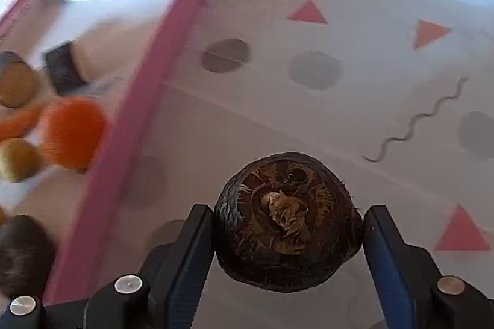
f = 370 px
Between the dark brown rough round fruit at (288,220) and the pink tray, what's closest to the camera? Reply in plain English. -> Closer: the dark brown rough round fruit
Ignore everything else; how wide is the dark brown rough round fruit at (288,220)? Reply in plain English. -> 0.05 m, roughly.
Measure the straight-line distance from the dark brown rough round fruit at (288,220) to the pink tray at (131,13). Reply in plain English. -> Somewhere around 0.22 m.
